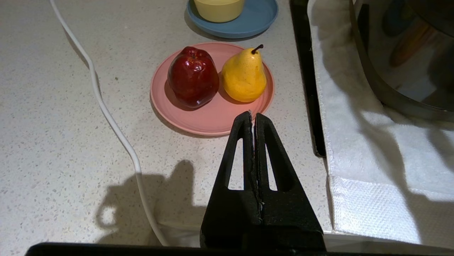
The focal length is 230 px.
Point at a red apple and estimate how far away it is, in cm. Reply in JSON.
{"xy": [193, 78], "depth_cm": 29.0}
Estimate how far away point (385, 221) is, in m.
0.27
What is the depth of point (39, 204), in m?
0.27
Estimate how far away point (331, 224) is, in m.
0.27
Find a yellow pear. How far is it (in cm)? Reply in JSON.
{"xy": [243, 72], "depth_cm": 31.3}
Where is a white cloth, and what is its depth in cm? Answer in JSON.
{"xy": [390, 149], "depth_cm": 31.6}
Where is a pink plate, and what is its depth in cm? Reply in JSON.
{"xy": [207, 121], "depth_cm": 33.3}
